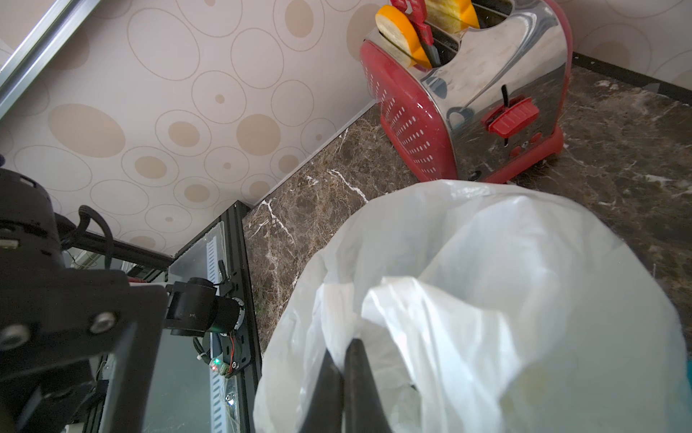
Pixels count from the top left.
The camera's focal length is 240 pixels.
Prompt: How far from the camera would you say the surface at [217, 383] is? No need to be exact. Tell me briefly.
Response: From the lens, the surface at [217, 383] is about 47 centimetres away.

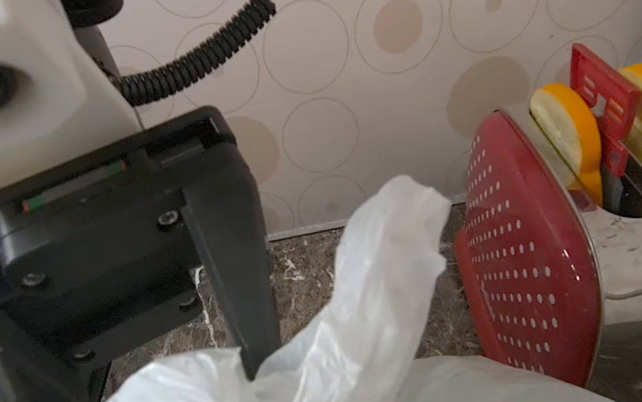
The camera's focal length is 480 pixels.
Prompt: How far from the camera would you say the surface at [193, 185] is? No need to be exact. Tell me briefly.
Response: From the lens, the surface at [193, 185] is about 14 centimetres away.

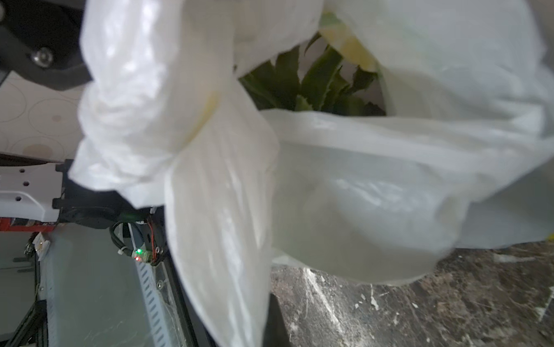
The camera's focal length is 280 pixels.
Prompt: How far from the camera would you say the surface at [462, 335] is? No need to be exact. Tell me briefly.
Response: From the lens, the surface at [462, 335] is about 24 centimetres away.

